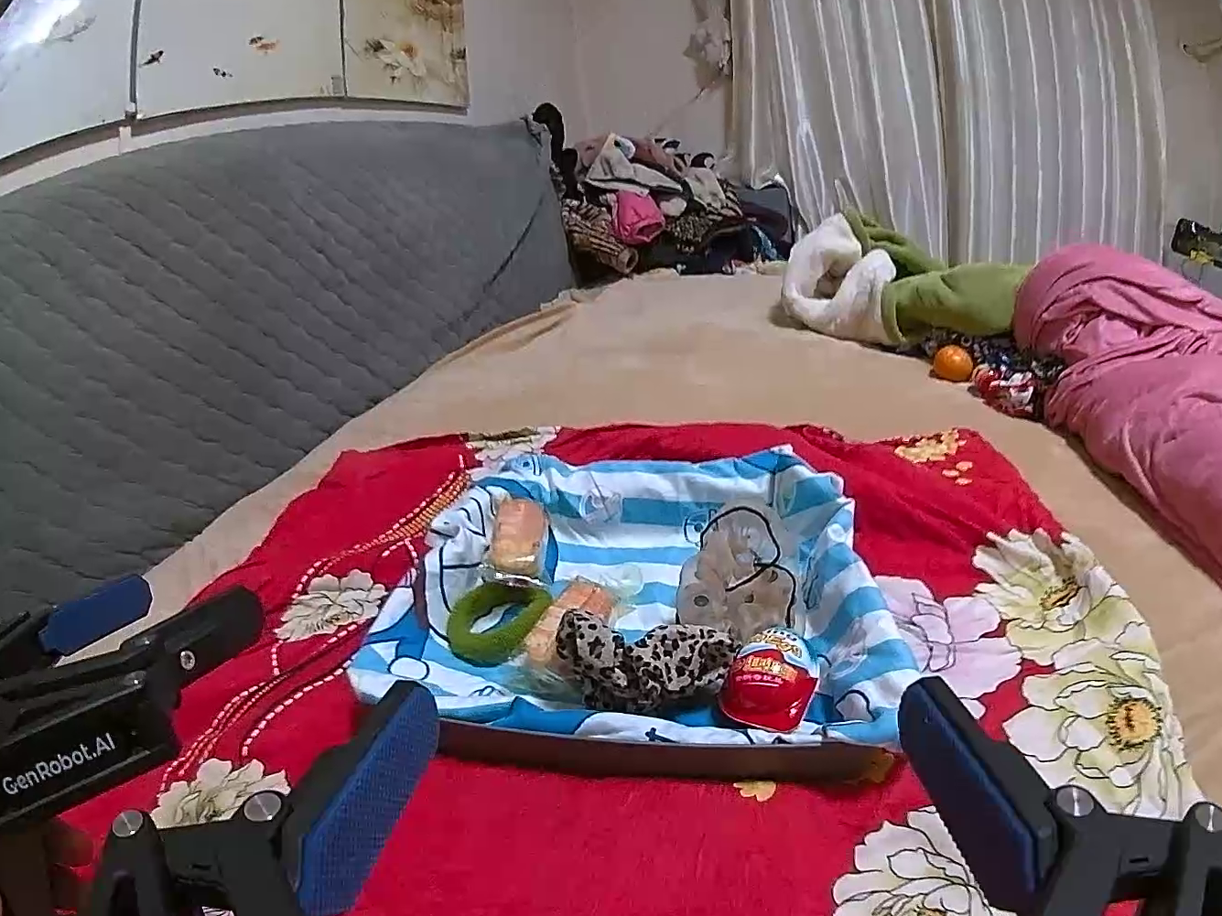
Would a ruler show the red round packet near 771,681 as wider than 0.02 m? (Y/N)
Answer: Y.
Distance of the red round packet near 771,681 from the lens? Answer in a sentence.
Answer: From where the picture was taken, the red round packet near 771,681 is about 0.282 m away.
